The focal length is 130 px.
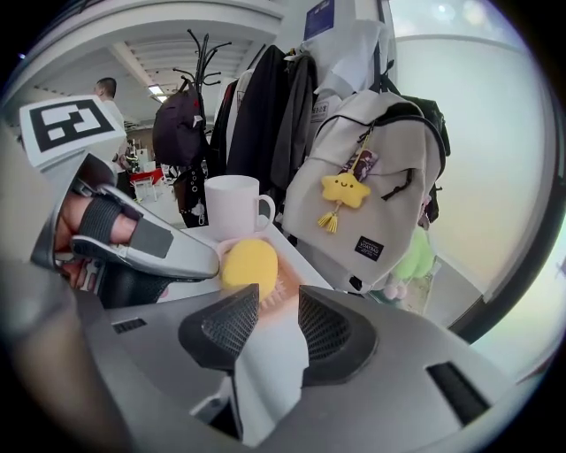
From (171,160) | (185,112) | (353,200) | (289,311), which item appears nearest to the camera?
(289,311)

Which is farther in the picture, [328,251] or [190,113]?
[190,113]

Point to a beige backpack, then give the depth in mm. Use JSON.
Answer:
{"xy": [371, 169], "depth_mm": 225}

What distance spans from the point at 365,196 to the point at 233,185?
0.23 meters

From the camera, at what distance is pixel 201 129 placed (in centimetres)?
57.0

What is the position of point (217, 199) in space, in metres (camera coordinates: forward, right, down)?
(0.167, -0.085, -0.031)

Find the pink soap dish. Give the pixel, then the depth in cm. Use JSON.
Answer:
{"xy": [283, 286], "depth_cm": 13.9}

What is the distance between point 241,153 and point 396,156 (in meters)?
0.46

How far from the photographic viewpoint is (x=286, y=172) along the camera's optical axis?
468mm

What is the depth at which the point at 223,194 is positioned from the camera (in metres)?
0.16

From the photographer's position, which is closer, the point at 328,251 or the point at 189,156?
the point at 328,251

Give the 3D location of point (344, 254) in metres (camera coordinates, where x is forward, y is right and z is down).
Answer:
(0.227, 0.116, 0.058)

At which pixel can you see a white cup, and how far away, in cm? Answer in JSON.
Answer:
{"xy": [234, 206], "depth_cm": 17.1}

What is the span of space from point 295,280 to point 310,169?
0.723 ft

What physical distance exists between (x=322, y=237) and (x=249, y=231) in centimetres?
13.9

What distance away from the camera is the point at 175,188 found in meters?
0.75

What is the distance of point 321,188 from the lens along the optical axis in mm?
259

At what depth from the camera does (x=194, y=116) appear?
472mm

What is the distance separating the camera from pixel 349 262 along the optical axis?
0.722ft

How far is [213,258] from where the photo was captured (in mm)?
99
